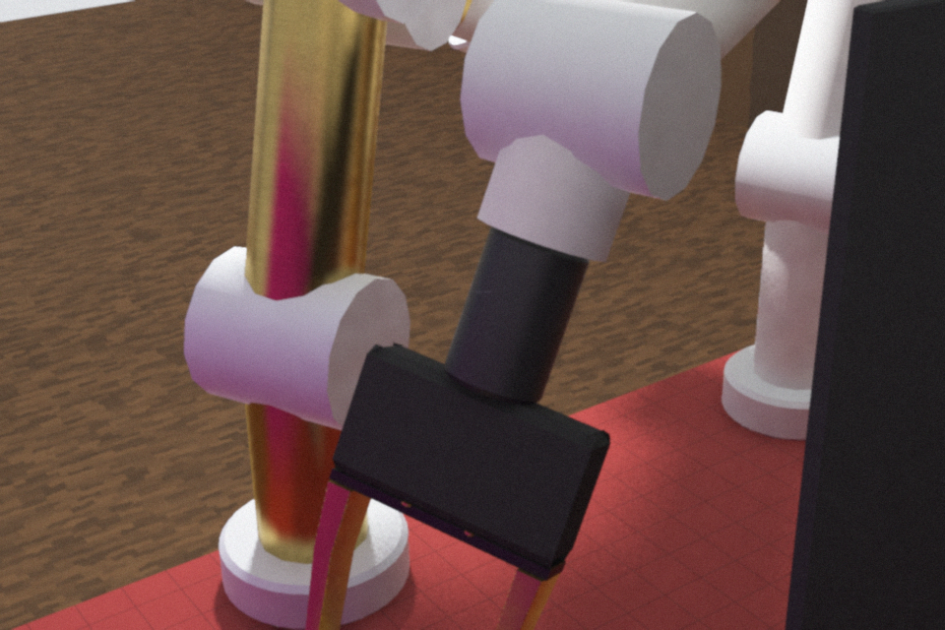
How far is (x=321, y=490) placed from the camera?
2.870ft

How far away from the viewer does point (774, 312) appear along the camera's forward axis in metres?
1.071

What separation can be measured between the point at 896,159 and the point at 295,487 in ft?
1.722

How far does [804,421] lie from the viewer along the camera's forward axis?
42.33 inches

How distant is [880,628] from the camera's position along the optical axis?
0.526 meters

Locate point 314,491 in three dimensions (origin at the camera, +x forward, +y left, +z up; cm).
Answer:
(87.4, 9.8, -11.0)

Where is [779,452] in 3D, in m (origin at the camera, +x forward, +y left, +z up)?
(1.074, -0.234, -0.105)

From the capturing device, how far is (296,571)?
0.890 meters

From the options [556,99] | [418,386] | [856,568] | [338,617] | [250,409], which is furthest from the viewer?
[250,409]

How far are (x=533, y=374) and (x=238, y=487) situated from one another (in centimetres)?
176.7

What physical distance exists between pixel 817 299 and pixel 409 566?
36.8 centimetres

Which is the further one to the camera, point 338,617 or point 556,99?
point 338,617

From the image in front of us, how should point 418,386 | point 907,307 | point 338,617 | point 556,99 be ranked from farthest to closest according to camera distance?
point 338,617
point 418,386
point 556,99
point 907,307

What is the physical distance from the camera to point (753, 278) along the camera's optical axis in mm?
3035

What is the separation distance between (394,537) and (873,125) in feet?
1.860

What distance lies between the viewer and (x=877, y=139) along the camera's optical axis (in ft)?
1.387

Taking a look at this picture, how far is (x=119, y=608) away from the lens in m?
0.914

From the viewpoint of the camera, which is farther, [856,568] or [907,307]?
[856,568]

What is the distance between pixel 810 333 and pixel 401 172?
262.6 centimetres

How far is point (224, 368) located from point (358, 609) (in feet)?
0.591

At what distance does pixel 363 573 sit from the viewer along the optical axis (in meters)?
0.888

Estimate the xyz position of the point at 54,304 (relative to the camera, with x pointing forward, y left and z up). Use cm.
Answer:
(295.8, 87.8, 2.2)
